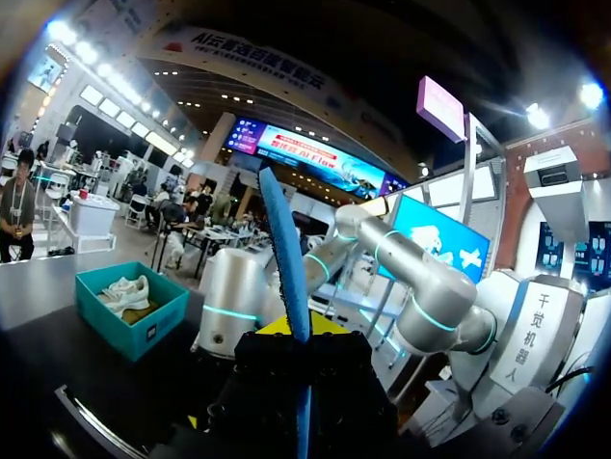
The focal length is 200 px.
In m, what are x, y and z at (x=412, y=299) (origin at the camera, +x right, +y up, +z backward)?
(0.210, -0.135, -0.342)

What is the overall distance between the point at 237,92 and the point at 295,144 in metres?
2.471

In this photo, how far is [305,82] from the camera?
13.218ft

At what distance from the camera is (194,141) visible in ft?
19.475

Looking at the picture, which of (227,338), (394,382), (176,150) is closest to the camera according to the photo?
(227,338)

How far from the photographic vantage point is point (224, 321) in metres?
0.283

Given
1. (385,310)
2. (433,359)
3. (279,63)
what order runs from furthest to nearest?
1. (279,63)
2. (385,310)
3. (433,359)

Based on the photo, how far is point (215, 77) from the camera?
155.95 inches

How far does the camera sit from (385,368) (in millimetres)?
2085

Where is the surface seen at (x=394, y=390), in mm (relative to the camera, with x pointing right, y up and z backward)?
(951, -1693, -1506)

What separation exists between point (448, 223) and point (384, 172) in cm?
513.0

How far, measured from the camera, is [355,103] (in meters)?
4.373

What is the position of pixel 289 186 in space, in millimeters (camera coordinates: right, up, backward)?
(-498, 1348, -6306)

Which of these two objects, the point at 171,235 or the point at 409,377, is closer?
the point at 409,377

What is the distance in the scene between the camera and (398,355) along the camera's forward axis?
219.2cm

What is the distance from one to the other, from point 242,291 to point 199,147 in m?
7.414

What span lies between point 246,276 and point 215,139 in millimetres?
6811

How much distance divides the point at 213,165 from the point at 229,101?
2.126m

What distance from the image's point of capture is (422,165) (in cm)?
406.0

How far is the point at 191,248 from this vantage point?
9.785 ft

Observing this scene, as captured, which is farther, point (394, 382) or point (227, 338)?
point (394, 382)

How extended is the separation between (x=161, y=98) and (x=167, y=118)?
0.771 m

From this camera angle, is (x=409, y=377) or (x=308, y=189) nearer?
(x=409, y=377)
